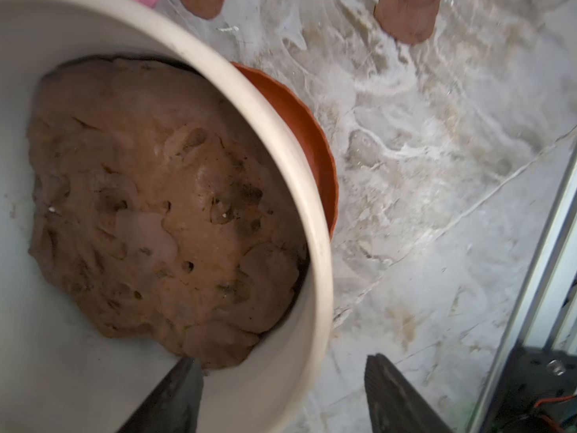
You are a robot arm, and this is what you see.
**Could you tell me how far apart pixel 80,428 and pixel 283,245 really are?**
approximately 15.3 cm

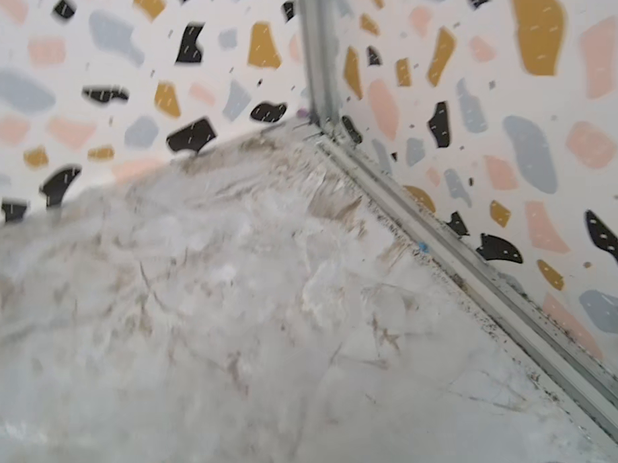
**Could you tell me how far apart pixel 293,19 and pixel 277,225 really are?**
approximately 26.7 cm

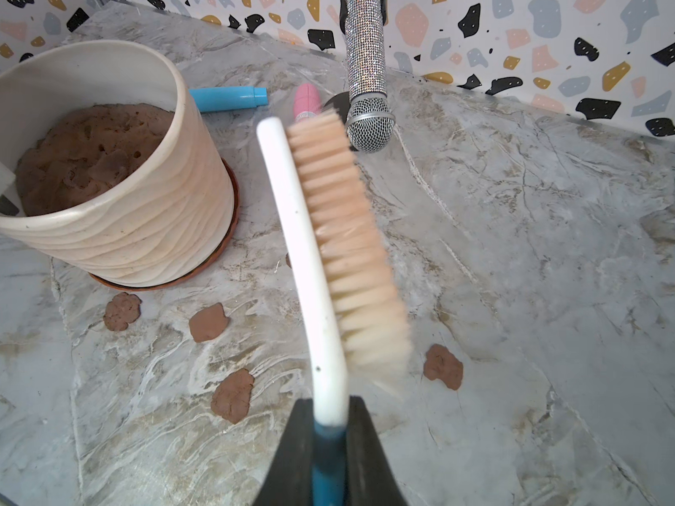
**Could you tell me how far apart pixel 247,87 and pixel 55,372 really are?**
approximately 44.5 cm

